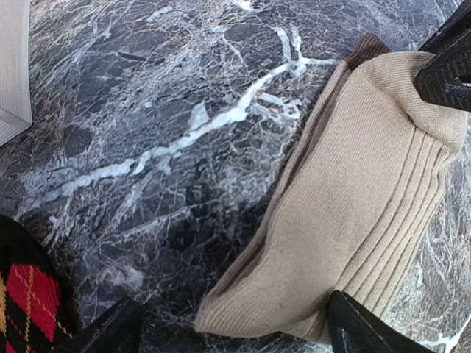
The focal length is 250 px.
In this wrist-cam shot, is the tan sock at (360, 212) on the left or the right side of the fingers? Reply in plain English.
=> Aligning the TCP with the tan sock requires a shift to the right.
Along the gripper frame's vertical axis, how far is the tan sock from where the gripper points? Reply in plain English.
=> The gripper's vertical error to the tan sock, expressed in its own frame, is 3.1 centimetres up.
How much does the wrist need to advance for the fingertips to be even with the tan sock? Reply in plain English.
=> The forward distance from the fingertips along the approach axis to the tan sock is 2.4 centimetres.
